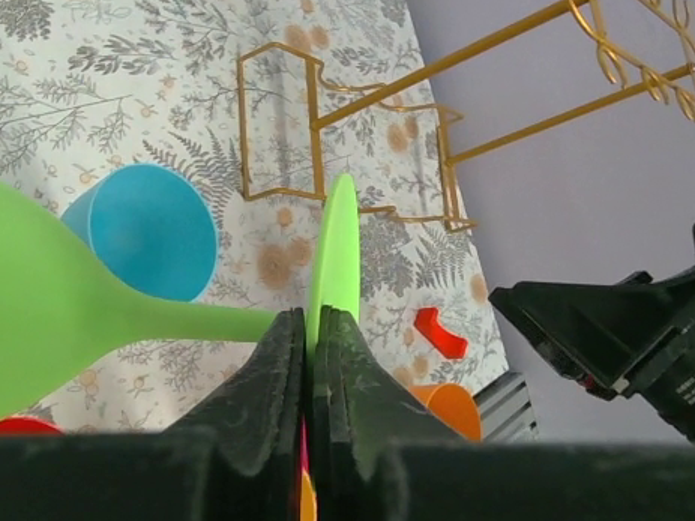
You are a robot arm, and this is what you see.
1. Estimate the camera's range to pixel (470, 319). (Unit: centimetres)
87.6 centimetres
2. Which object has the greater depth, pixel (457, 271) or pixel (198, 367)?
Pixel (457, 271)
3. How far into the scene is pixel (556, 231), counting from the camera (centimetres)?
86.4 centimetres
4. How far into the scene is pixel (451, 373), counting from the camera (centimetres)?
82.1 centimetres
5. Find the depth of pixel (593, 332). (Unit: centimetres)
40.0 centimetres
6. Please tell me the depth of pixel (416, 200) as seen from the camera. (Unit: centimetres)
83.2 centimetres
